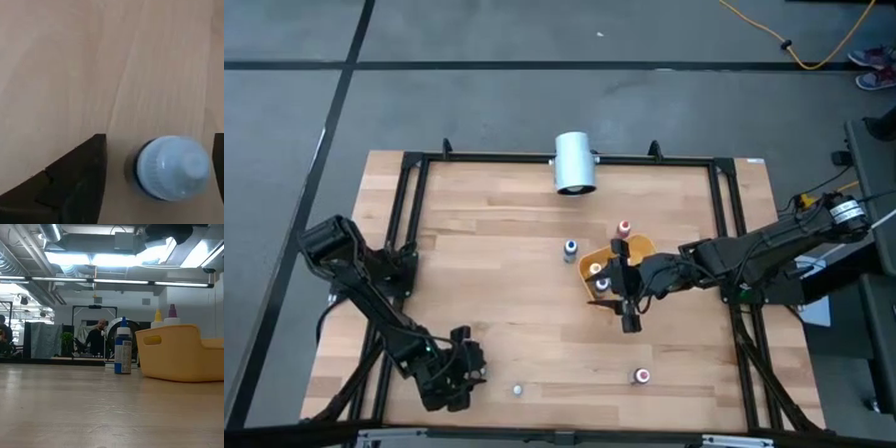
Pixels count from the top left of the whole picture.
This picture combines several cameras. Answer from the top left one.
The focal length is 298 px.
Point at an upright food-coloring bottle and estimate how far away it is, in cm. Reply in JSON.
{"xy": [169, 168], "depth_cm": 7.3}
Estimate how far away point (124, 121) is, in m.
0.11
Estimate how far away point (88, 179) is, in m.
0.09
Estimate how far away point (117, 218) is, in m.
0.10
